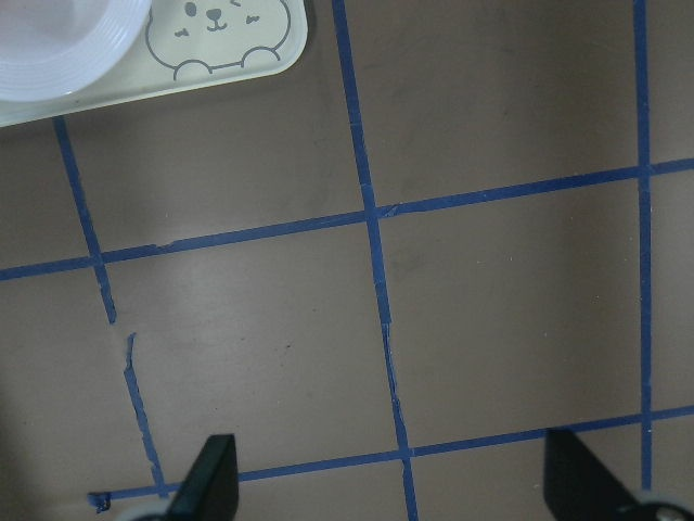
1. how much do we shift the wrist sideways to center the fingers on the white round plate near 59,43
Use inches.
left: 9.5
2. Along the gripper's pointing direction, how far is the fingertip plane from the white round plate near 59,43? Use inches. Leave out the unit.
10.0
